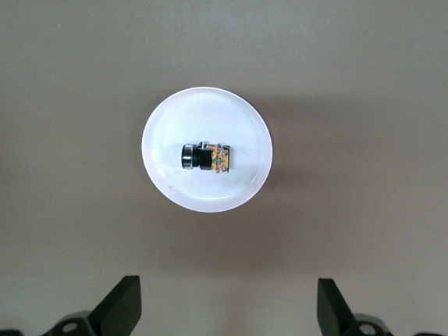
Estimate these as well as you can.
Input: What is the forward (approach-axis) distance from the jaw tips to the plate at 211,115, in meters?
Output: 0.278 m or so.
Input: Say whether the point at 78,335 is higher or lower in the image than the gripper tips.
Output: In the image, the point at 78,335 appears lower than the gripper tips.
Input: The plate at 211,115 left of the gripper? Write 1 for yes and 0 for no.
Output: 1
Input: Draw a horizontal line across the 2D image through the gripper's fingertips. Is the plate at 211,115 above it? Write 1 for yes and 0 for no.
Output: 1.
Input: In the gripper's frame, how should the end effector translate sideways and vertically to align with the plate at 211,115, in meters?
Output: It's 0.044 m left and 0.113 m up.
